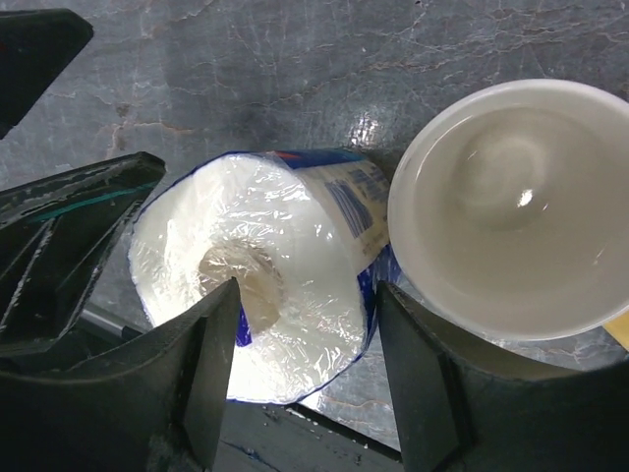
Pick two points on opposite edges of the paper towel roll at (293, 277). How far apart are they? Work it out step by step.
Real span ≈ 10.9 cm
Edges: (133, 281), (382, 275)
Span in the image = √((382 - 133)² + (281 - 275)²) = 249 px
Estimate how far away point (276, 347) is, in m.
0.15
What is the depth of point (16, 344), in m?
0.14
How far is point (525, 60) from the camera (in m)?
0.19
